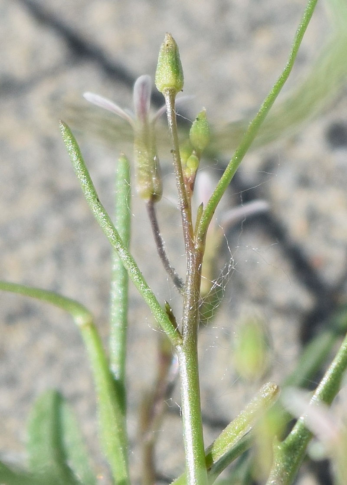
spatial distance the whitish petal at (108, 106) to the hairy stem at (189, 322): 0.02 m
